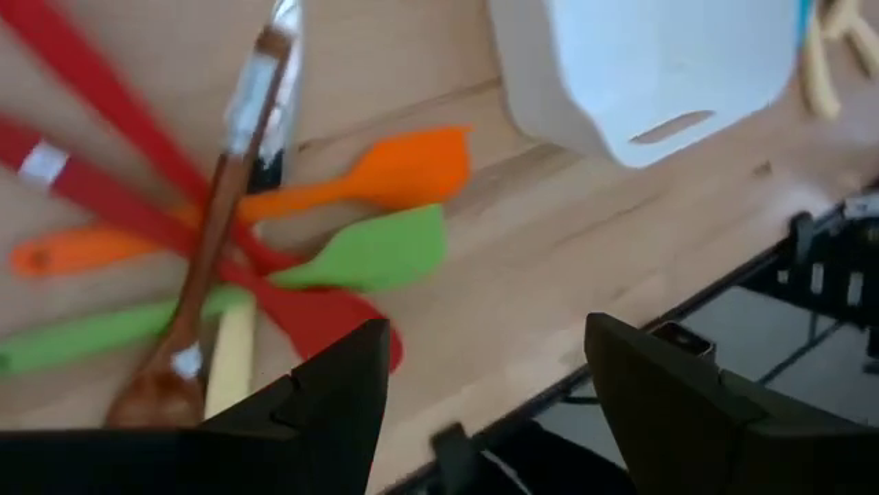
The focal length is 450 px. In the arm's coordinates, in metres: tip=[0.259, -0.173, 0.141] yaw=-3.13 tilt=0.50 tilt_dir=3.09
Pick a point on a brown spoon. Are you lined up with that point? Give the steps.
Brown spoon: pixel (206, 261)
Where the gripper would land: (333, 202)
Offset right in the picture ≈ -0.060 m
Offset up in the picture ≈ -0.014 m
Picture right, in the arm's axes = (cos(yaw), sin(yaw)) = (cos(-3.13), sin(-3.13)) = (-1.000, -0.012)
Picture up, in the arm's axes = (-sin(yaw), cos(yaw)) = (0.012, -1.000)
Move = offset right · picture right + offset up · picture up = -0.060 · (-1.000, -0.012) + (-0.014) · (0.012, -1.000) = (0.060, 0.015) m
New position = tip + move = (0.259, -0.173) + (0.060, 0.015) = (0.319, -0.158) m
Length of the move = √(0.060² + 0.015²) = 0.062 m
Lined up (within 0.02 m)? 0.062 ≥ 0.02, so no
